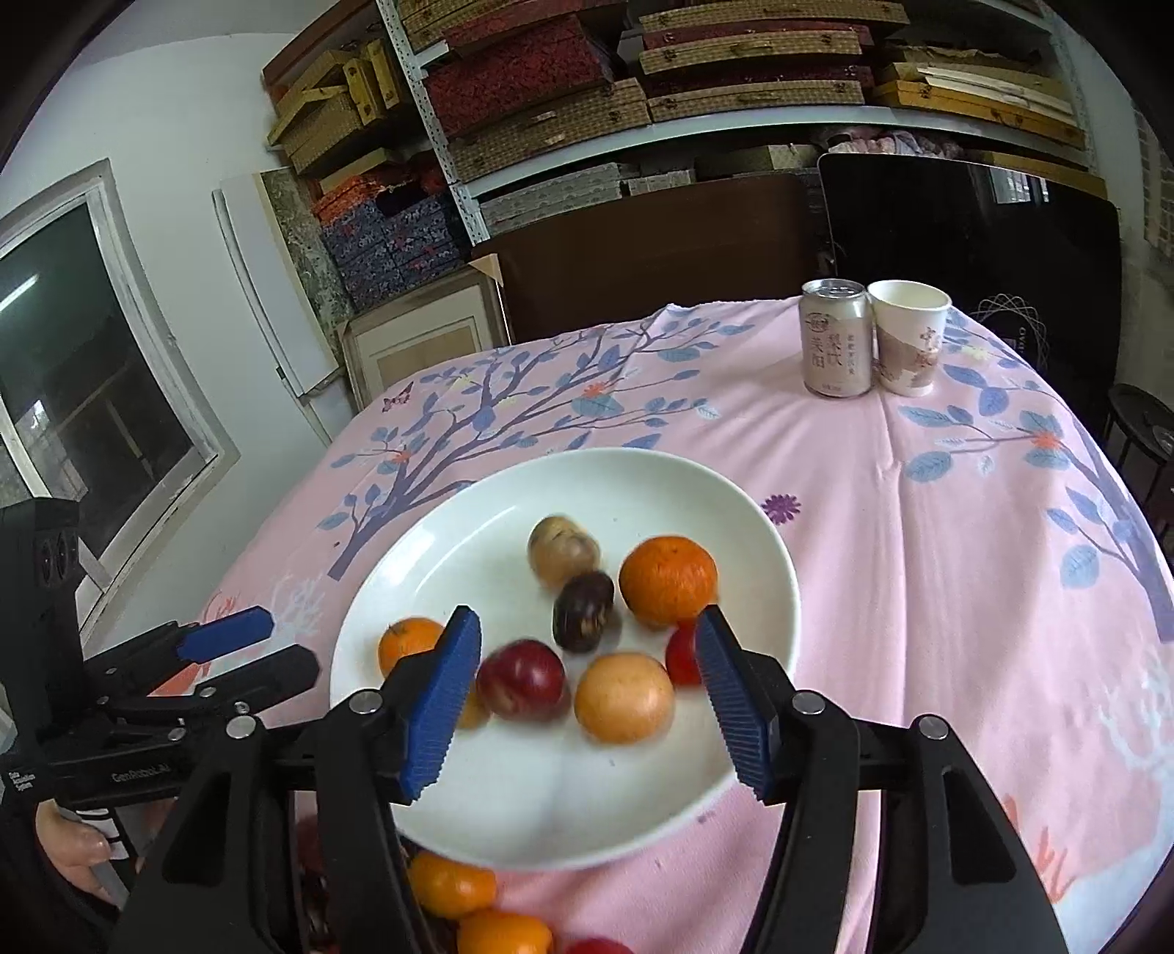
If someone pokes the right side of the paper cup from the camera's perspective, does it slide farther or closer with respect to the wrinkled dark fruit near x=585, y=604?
closer

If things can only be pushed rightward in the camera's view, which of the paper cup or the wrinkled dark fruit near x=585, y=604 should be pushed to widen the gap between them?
the paper cup

